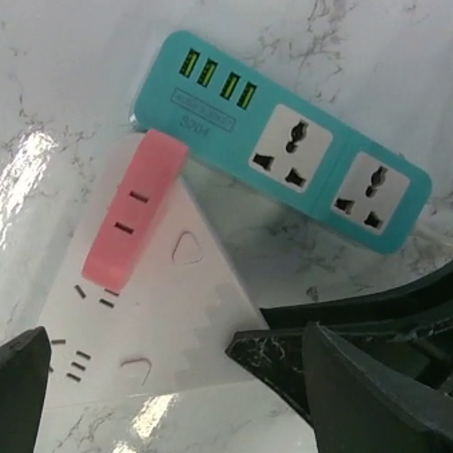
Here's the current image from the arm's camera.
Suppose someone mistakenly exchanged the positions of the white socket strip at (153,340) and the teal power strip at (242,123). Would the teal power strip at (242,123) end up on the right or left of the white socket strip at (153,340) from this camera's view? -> Left.
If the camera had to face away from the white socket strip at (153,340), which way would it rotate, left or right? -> Right.
